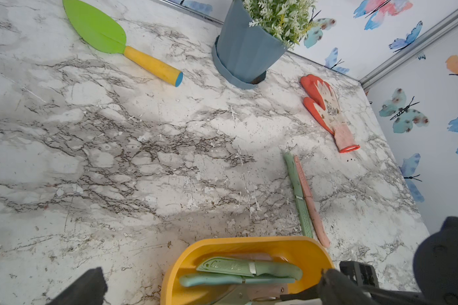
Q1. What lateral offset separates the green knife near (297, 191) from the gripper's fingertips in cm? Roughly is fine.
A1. 17 cm right

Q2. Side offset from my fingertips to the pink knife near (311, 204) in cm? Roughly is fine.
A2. 20 cm right

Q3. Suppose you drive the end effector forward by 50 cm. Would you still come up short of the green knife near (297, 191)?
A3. no

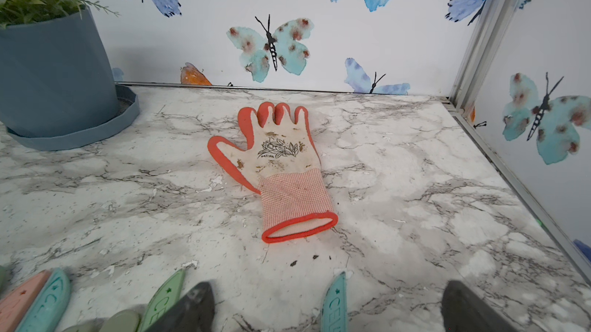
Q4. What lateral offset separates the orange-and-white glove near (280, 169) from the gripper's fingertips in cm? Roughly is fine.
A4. 5 cm left

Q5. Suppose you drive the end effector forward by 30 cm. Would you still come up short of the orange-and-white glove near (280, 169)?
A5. no

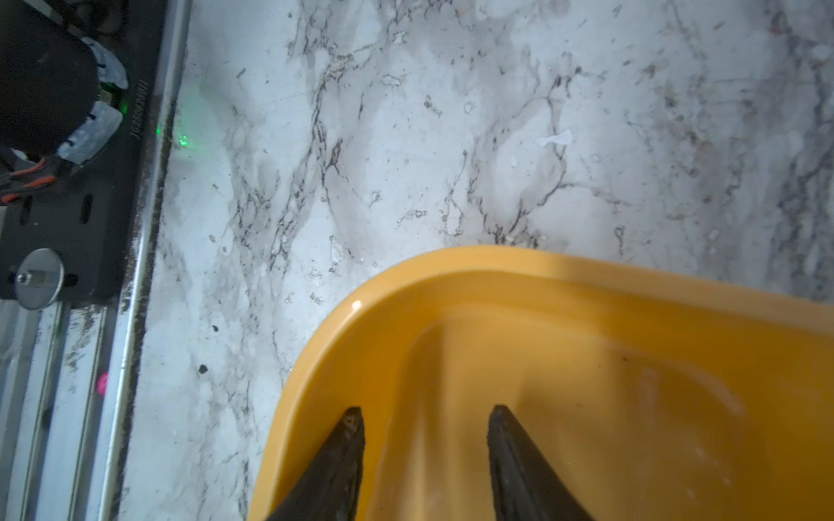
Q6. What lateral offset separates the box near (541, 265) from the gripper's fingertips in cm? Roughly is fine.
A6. 3 cm right

